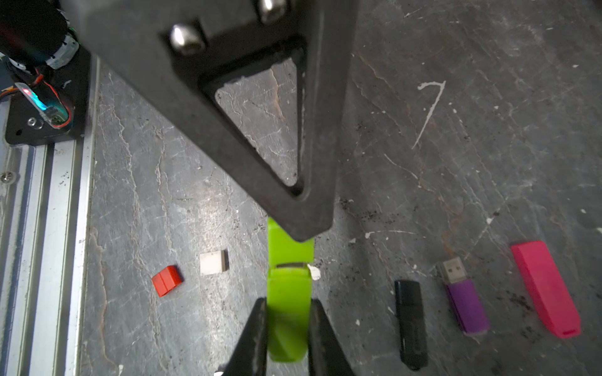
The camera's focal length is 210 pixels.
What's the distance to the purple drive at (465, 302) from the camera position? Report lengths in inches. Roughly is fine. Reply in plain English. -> The purple drive at (465, 302) lies at roughly 6 in from the camera.
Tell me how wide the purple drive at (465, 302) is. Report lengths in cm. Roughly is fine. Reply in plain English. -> The physical width of the purple drive at (465, 302) comes out to 2 cm.
